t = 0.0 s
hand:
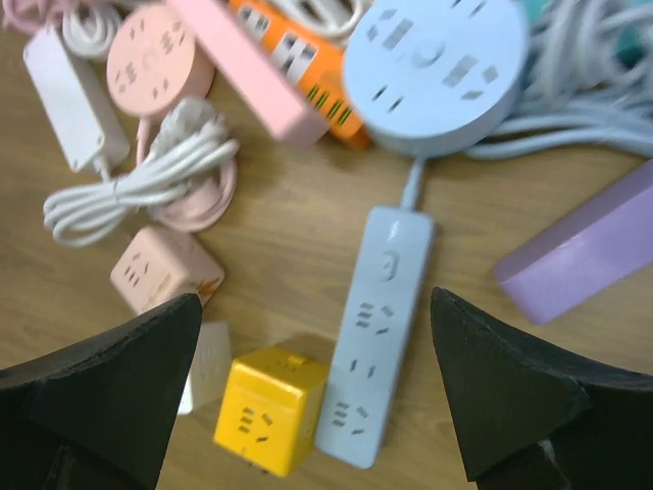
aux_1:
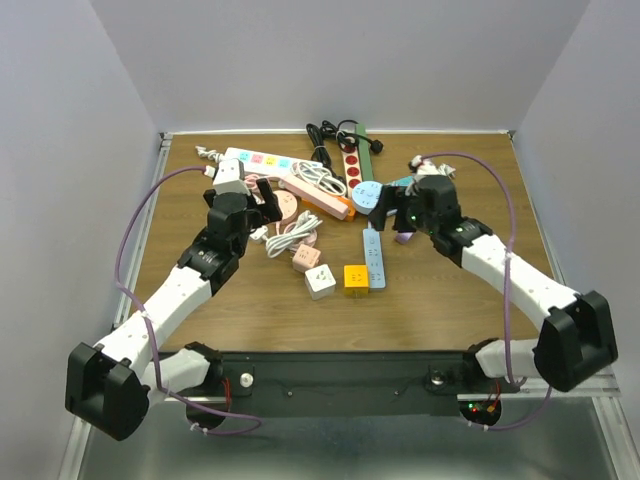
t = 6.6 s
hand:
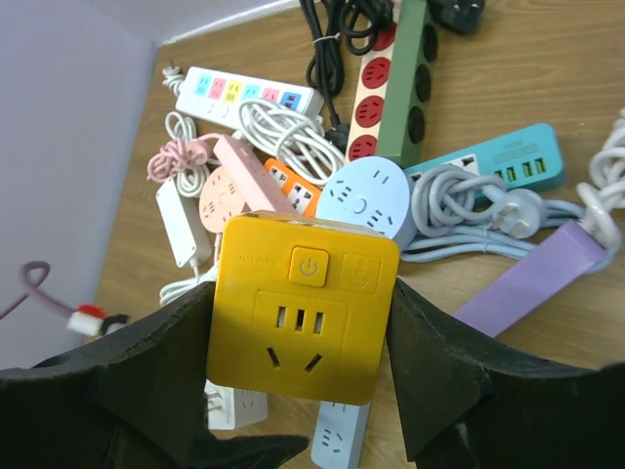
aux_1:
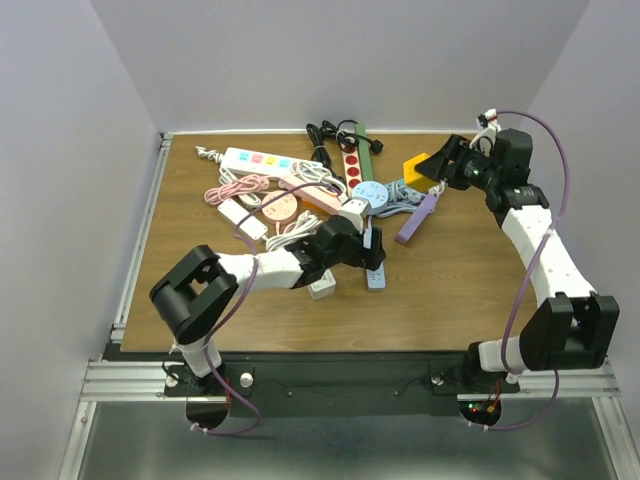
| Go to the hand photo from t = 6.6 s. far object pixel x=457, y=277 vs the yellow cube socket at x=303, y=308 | pixel x=457, y=277 |
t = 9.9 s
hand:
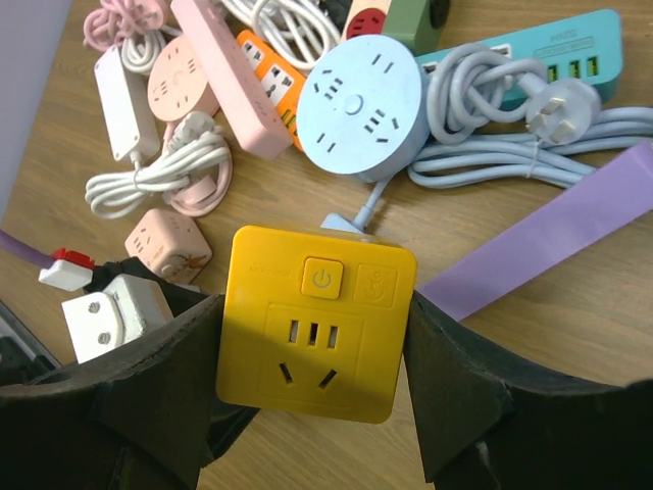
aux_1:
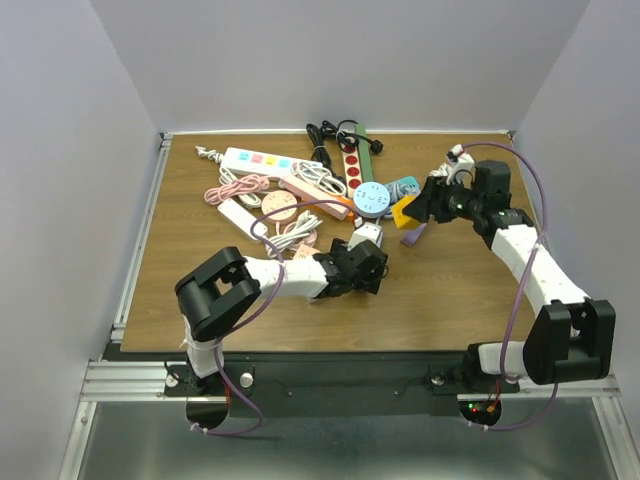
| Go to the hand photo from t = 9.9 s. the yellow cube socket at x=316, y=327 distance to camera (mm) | 128 |
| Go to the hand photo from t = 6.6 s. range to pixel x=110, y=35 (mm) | 778 |
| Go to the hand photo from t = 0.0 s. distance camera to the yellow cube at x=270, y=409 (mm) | 255 |
